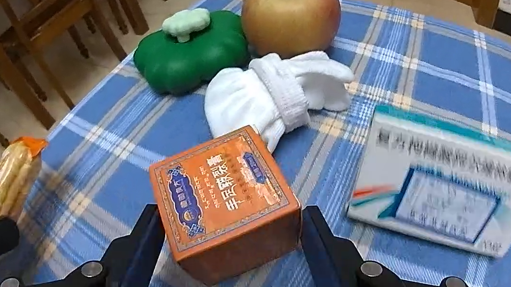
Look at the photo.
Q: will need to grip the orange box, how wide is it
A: approximately 46 millimetres
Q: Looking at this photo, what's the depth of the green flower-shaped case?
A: approximately 202 millimetres
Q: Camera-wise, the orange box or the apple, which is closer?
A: the orange box
